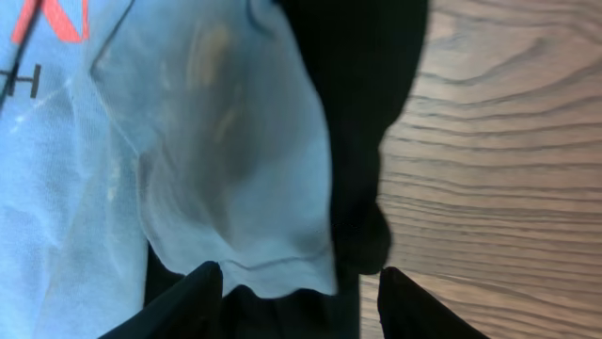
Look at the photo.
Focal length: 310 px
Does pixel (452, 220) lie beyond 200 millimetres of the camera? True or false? false
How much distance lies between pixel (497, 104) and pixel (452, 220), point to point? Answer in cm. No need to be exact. 6 centimetres
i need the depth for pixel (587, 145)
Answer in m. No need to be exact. 0.14 metres
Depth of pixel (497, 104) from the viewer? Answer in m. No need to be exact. 0.14 metres
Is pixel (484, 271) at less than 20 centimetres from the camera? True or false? true
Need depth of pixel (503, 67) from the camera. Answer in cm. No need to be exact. 13 centimetres
